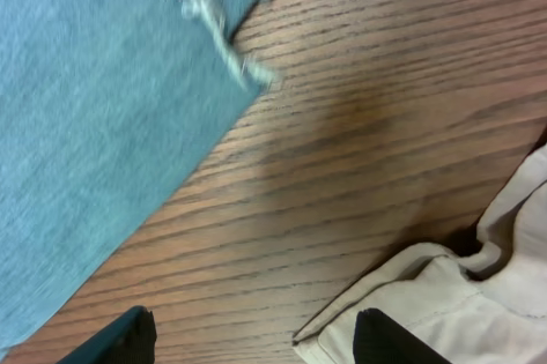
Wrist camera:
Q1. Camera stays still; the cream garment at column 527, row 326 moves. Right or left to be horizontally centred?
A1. Left.

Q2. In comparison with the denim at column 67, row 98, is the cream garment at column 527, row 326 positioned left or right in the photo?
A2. Right.

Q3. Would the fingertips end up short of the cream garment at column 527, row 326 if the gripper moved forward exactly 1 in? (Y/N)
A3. Y.

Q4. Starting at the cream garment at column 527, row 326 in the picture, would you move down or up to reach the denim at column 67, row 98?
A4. Up.

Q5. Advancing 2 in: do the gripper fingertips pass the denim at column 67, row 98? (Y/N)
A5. N.

